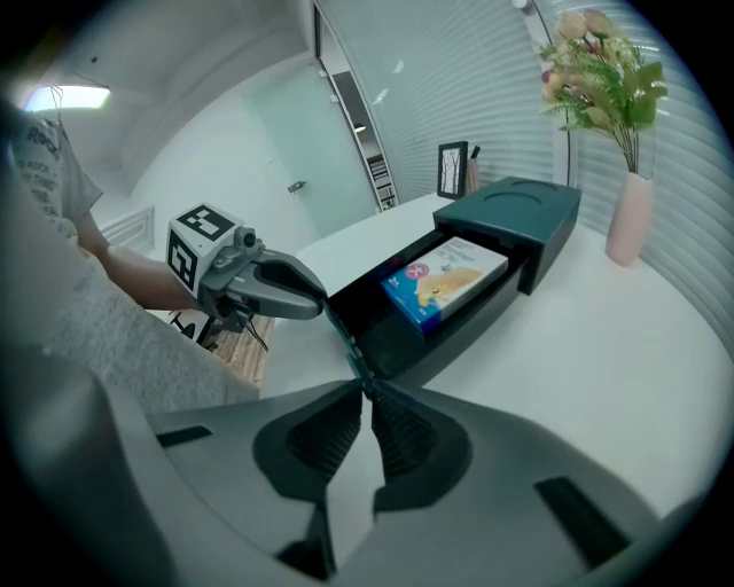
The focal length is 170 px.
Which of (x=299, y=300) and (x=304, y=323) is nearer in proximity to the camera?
(x=299, y=300)

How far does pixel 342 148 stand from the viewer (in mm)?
1622

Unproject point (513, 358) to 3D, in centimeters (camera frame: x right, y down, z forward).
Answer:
(12.7, 5.6, 12.2)

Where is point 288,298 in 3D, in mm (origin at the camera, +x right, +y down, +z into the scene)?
(-82, 4, 166)

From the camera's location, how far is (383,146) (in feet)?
3.214

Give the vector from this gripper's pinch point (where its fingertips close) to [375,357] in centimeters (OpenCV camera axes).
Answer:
(1.3, 1.2, 6.6)

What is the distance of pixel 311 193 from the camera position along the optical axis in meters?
1.835

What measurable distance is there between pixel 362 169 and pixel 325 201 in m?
0.601

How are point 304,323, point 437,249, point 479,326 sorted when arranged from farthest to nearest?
point 304,323 → point 437,249 → point 479,326

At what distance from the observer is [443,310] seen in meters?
0.155

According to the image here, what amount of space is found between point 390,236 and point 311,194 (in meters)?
1.962

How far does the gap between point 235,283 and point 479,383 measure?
24.8cm

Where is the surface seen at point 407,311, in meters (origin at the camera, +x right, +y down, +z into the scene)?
(0.037, 0.016, 0.165)

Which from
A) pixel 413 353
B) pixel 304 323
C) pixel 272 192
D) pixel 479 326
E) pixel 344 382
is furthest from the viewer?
pixel 272 192

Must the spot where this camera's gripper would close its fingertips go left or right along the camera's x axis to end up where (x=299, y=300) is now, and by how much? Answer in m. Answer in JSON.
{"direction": "left", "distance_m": 0.064}

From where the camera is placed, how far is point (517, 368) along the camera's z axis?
11.4 centimetres

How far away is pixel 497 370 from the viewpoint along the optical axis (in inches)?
4.77

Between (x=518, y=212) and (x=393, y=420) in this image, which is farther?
(x=518, y=212)

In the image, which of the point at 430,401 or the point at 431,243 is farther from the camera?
the point at 431,243

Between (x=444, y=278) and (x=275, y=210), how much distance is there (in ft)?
7.599

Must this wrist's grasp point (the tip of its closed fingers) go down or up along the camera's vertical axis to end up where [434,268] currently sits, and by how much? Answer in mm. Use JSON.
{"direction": "up", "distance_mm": 83}

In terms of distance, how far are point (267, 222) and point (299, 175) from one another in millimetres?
705

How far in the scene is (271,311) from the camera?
0.167m

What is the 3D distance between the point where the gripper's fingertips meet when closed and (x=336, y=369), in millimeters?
87

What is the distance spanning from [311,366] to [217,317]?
12.7 cm

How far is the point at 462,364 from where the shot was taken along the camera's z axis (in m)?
0.138

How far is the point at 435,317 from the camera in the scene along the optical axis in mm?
155
